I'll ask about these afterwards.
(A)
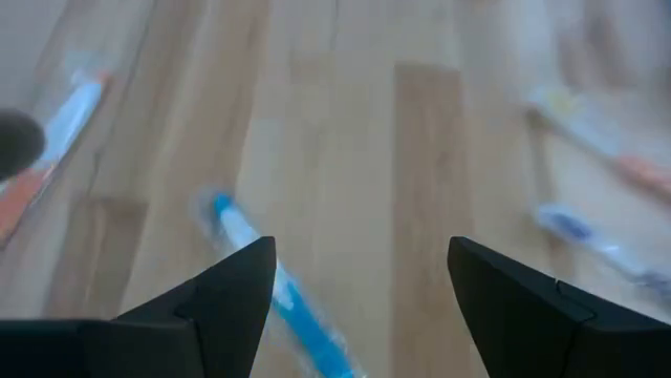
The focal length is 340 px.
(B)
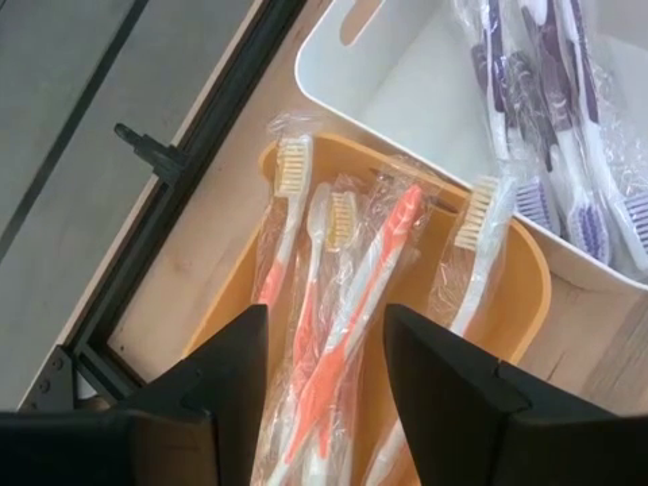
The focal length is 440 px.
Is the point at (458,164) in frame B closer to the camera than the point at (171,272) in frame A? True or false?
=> false
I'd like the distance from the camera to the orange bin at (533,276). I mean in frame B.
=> roughly 167 mm
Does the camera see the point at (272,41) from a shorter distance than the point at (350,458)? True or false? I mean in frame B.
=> false
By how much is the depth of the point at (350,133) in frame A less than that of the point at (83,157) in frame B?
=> 1410 mm
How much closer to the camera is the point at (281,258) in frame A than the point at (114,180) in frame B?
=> 1353 mm
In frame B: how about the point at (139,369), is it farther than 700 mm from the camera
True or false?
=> false
